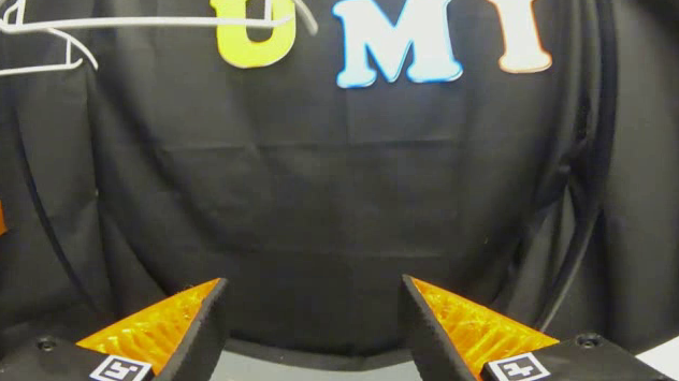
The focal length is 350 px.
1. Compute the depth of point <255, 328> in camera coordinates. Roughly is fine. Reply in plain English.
Along the camera's viewing axis, point <255, 328> is 114 cm out.
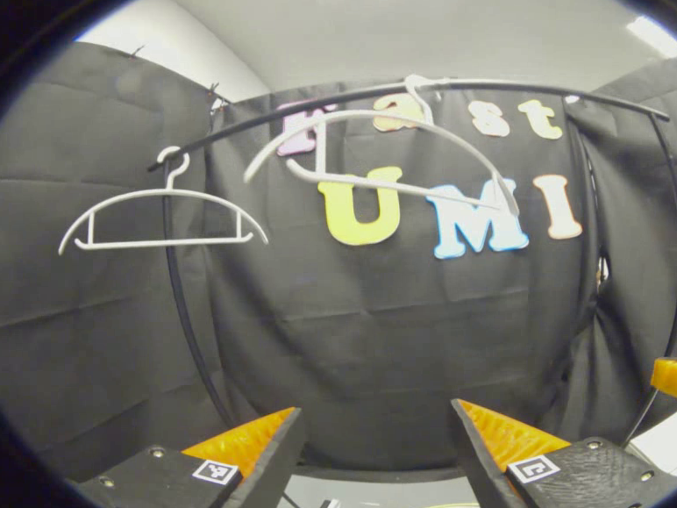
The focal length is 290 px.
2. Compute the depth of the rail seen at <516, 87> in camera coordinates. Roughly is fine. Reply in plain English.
Along the camera's viewing axis, the rail seen at <516, 87> is 28 cm out.
